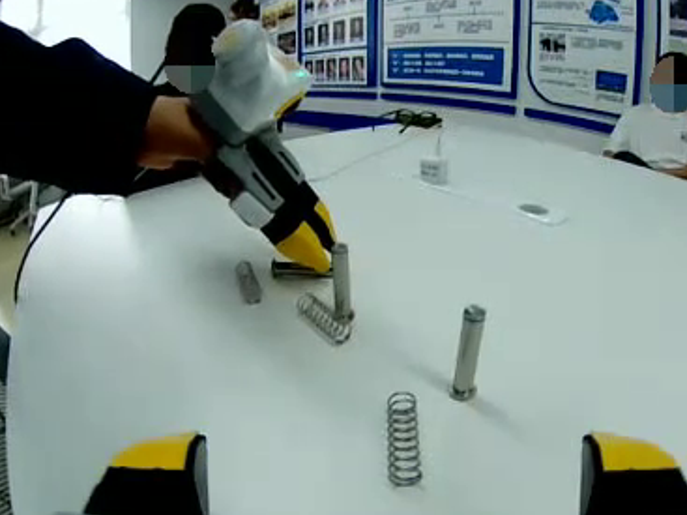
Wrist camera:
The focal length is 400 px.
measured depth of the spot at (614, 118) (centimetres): 163
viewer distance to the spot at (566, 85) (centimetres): 179
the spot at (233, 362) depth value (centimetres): 25
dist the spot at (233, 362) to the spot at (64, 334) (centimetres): 17
